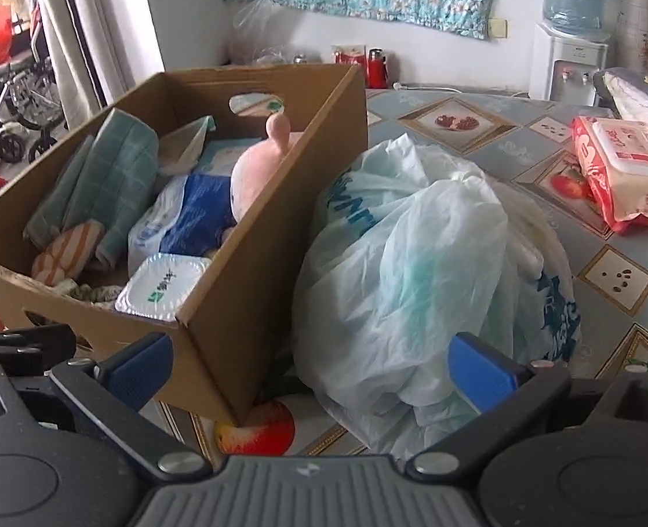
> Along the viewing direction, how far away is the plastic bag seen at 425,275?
Its depth is about 23.1 cm.
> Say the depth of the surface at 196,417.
The surface at 196,417 sits about 29.9 cm away.
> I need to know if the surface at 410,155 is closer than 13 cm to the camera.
No
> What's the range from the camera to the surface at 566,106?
Its depth is about 61.0 cm.
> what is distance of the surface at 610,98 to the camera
About 62.3 cm.
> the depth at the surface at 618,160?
The depth is 39.4 cm.
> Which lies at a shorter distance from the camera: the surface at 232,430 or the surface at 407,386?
The surface at 407,386 is closest.
